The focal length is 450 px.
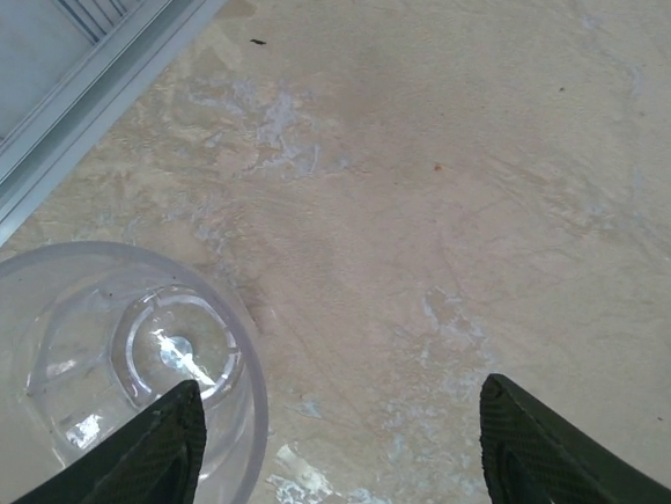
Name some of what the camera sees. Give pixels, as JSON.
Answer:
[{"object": "loose clear cup", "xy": [119, 357]}]

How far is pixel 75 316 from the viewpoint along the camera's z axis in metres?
0.191

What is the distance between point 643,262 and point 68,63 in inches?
11.78

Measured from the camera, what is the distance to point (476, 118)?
0.207 meters

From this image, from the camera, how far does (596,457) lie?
63mm

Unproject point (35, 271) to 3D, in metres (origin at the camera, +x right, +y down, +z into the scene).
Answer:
(-0.127, 0.008, 0.189)

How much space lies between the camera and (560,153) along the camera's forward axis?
20.9 cm

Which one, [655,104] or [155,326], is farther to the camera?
[655,104]

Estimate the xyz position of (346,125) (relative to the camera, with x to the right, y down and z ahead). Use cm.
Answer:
(0.5, -5.7, 20.2)

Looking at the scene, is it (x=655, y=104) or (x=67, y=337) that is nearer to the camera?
(x=67, y=337)

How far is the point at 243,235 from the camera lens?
197mm

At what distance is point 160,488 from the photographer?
0.081 meters

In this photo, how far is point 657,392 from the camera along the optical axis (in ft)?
0.691

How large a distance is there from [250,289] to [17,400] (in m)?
0.108

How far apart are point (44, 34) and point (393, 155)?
0.562 ft

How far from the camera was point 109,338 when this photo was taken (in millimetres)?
192

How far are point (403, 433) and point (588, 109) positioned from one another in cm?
17.3
